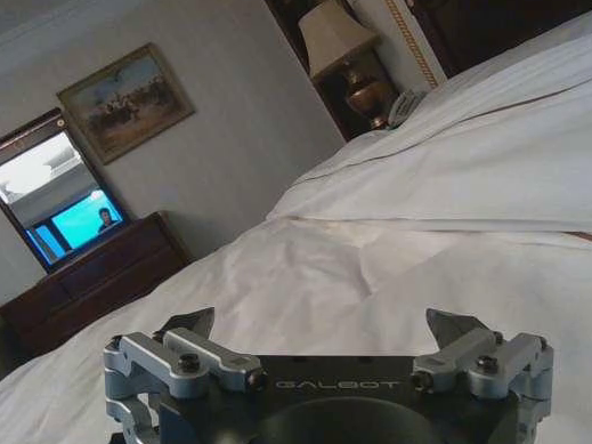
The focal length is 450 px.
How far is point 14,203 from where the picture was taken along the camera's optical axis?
10.539ft

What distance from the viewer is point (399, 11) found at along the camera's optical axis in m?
2.09

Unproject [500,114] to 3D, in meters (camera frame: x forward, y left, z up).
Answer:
(0.485, -0.225, 0.118)

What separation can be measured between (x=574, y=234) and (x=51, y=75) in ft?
12.09

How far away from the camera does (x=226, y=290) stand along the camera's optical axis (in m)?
0.86

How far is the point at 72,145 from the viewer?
3.28 m

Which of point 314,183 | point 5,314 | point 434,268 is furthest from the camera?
point 5,314

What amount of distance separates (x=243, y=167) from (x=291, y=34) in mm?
1120

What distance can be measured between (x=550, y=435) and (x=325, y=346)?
238 mm

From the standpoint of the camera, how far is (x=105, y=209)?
11.012ft

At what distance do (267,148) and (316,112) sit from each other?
513mm

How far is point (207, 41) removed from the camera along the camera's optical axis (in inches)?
136.92

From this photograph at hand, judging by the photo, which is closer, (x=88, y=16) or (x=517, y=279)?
(x=517, y=279)

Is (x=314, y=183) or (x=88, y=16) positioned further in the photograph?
(x=88, y=16)

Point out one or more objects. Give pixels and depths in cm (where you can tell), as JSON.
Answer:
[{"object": "dark dresser", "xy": [89, 280], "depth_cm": 290.3}, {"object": "lamp", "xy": [341, 47], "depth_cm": 222.5}, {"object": "mirror", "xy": [55, 194]}]

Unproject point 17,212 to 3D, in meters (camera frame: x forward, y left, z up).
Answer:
(3.220, 2.007, 0.067)

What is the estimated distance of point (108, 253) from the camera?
2.92 m

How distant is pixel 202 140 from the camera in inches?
137.99
